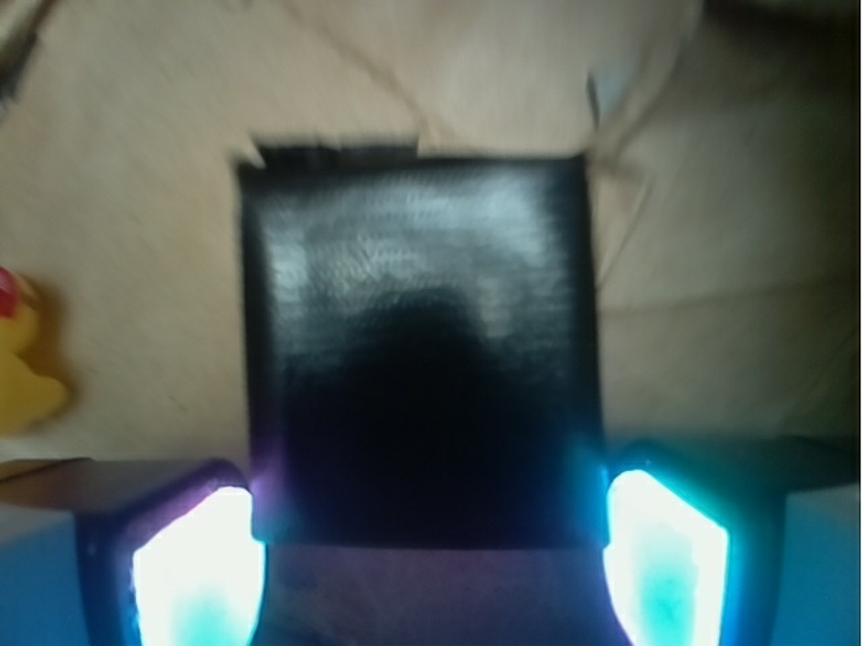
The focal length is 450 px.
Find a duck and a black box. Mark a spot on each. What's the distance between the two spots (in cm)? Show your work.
Duck: pixel (19, 393), depth ≈ 7.5 cm
Black box: pixel (418, 350), depth ≈ 7.6 cm
Difference in the image plane ≈ 7.3 cm
Depth difference = 7.6 - 7.5 = 0.1 cm
Straight-line distance = √(difference in the image plane² + depth difference²) = √(7.3² + 0.1²) = 7.3 cm
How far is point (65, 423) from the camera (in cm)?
8.5
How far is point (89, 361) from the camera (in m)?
0.083
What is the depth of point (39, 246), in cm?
8.1
